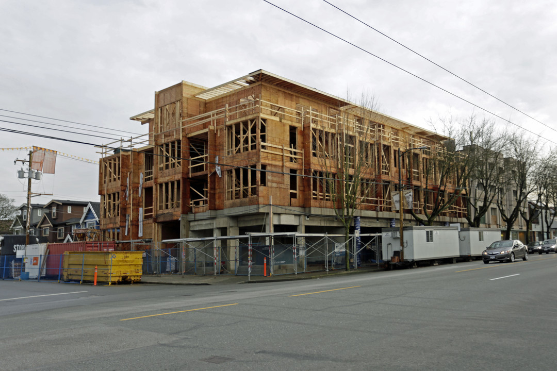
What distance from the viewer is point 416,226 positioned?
30375 millimetres

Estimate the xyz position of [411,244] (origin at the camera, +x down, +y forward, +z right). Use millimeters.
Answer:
(3916, 30000, 8840)

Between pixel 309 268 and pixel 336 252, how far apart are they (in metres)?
2.30

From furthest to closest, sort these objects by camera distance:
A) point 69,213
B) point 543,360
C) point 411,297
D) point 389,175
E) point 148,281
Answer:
point 69,213, point 389,175, point 148,281, point 411,297, point 543,360

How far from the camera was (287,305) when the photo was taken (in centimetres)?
1166

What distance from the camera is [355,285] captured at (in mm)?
16969

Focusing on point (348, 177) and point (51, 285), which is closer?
point (51, 285)

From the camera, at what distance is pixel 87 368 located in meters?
5.99

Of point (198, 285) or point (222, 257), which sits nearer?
point (198, 285)

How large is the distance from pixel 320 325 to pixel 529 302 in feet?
20.4

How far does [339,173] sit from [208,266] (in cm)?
1220

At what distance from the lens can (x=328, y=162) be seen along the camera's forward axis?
35.2m

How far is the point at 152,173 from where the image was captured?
4372 cm

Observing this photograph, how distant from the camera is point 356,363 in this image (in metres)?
5.95

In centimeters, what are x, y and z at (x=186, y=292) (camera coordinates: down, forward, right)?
(443, 1872, -381)

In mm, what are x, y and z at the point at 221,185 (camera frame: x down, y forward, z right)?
(20, 34531, -4350)

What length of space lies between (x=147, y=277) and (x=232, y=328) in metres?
24.0

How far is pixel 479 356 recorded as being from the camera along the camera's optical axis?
6.27 meters

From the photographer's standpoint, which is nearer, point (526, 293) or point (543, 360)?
point (543, 360)

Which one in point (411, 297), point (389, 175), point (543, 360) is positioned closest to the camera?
point (543, 360)

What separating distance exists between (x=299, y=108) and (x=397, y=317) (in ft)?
93.0

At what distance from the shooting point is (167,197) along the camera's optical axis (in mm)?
39875

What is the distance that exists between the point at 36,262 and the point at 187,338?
31450mm
